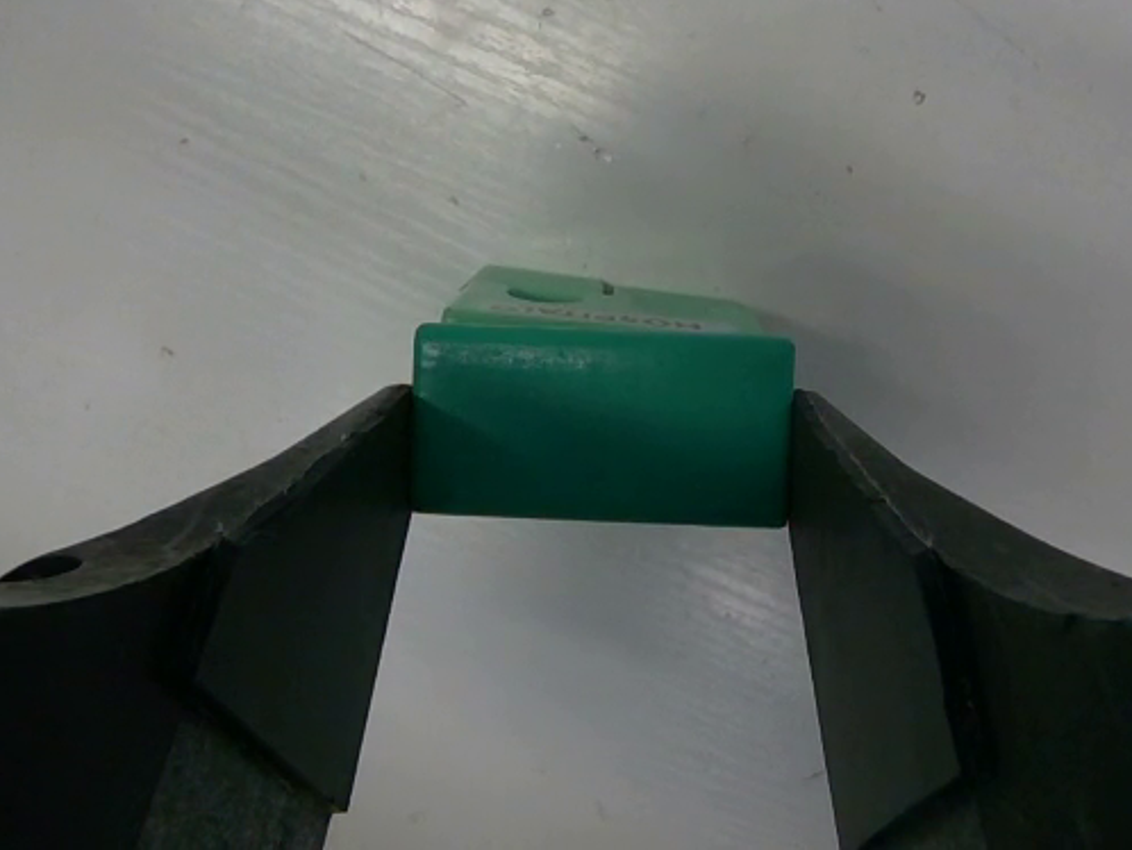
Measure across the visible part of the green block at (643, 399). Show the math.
Real size ≈ 5.9 cm
Edges: (414, 388), (789, 407)
Size in the image = √((789 - 414)² + (407 - 388)²) = 375 px
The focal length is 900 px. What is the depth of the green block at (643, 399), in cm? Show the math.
Depth = focal length × real size / size in the image = 900 × 5.9 / 375 = 14.2 cm
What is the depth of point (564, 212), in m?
0.21
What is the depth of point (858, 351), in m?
0.22
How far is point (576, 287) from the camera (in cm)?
19.9
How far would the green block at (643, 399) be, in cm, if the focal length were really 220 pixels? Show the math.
Depth = focal length × real size / size in the image = 220 × 5.9 / 375 = 3.5 cm
